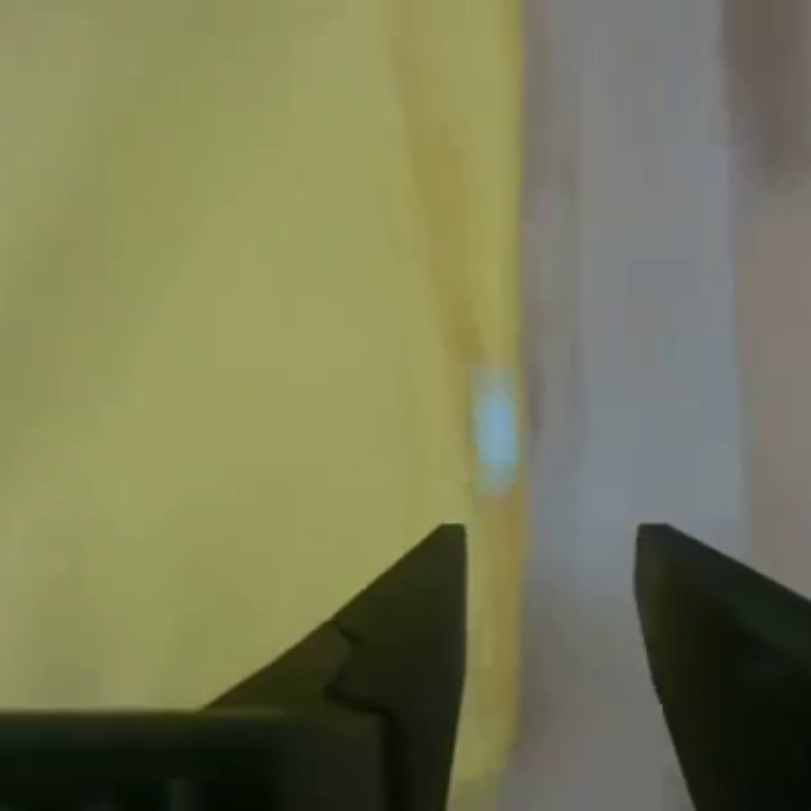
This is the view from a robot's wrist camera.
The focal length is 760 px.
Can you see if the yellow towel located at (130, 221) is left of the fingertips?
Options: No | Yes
Yes
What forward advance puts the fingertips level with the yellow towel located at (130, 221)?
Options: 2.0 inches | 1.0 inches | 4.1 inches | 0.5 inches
4.1 inches
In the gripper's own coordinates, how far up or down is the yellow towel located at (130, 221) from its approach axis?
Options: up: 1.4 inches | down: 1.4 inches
up: 1.4 inches
